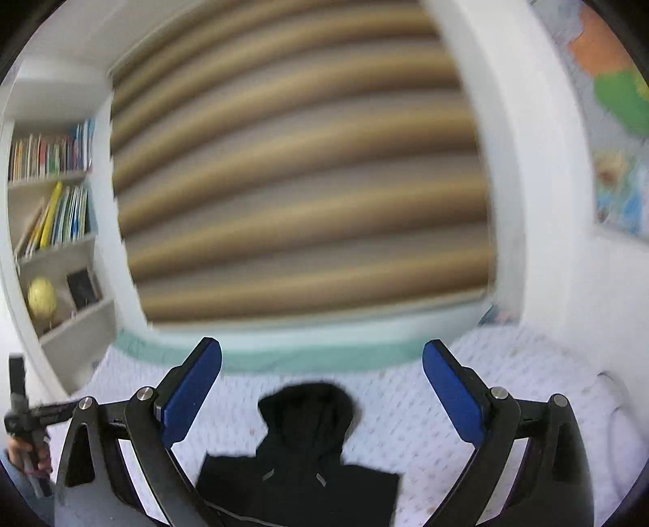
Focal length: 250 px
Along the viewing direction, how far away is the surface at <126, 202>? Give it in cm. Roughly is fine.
81 centimetres

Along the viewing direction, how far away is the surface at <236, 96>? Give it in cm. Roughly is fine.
63 centimetres

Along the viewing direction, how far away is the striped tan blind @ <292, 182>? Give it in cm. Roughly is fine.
70 centimetres

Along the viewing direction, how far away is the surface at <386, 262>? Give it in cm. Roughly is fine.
73 centimetres

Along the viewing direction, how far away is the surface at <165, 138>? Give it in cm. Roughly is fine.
70 centimetres

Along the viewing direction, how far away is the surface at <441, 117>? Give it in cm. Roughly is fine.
57 centimetres

